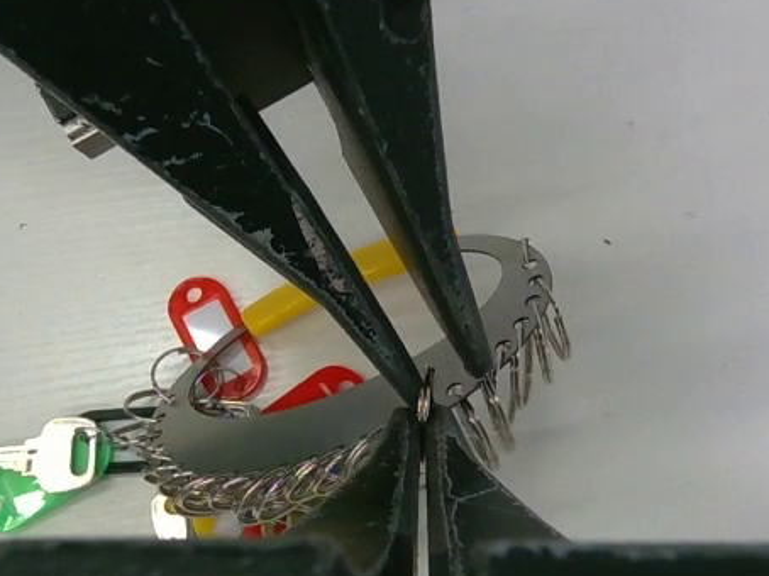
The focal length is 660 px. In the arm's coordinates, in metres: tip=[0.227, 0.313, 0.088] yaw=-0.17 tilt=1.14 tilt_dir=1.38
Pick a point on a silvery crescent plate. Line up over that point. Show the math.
Silvery crescent plate: at (315, 419)
Spot straight below the gripper: (414, 452)
Offset right in the image ≈ -0.028 m
Offset up in the image ≈ 0.004 m
Image right, in the arm's axes = (cos(yaw), sin(yaw)) = (cos(-0.17), sin(-0.17)) = (0.986, -0.169)
Image up, in the arm's axes = (-sin(yaw), cos(yaw)) = (0.169, 0.986)
Move = offset right × image right + offset up × image up = -0.028 × (0.986, -0.169) + 0.004 × (0.169, 0.986) = (-0.027, 0.009) m
New position = tip + move = (0.227, 0.313) + (-0.027, 0.009) = (0.200, 0.322) m
Distance to move = √((-0.027)² + 0.009²) = 0.028 m
Lined up before moving (within 0.02 m)? 0.028 ≥ 0.02, so no
